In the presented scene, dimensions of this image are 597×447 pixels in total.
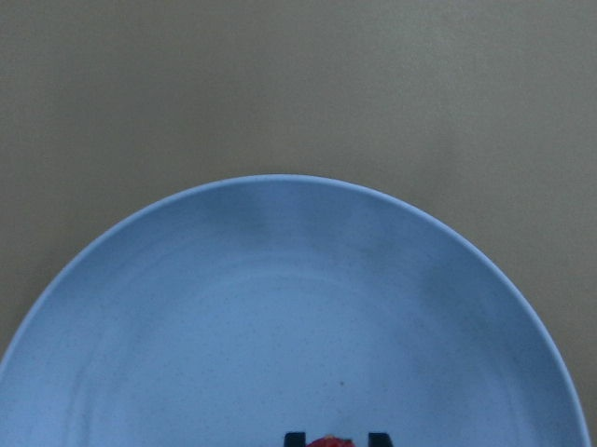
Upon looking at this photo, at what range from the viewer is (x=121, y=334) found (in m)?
0.18

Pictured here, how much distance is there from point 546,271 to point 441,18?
0.425ft

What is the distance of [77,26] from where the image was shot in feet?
0.71

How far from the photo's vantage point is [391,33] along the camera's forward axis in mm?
210

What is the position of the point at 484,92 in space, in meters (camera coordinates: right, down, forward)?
(0.087, -0.061, 0.204)

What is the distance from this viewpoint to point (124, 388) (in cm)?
18.4

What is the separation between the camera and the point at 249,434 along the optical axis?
18.3cm

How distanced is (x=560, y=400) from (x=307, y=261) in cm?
10.9

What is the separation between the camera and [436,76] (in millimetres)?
206

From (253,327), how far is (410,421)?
0.253 ft

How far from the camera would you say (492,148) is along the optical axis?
0.20 metres

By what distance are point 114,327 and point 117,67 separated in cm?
12.6

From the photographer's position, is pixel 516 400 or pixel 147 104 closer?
pixel 516 400

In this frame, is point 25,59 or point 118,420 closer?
point 118,420

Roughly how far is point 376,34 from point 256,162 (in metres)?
0.09

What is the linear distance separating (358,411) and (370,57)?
0.16 m

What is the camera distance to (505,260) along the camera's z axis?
191mm

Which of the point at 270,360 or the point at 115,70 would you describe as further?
the point at 115,70

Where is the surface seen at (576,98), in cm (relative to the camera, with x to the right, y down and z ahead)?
(13.0, -5.8, 20.2)

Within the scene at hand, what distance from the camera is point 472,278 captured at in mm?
169

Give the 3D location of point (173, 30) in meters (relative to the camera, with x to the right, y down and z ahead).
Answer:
(-0.063, -0.096, 0.215)
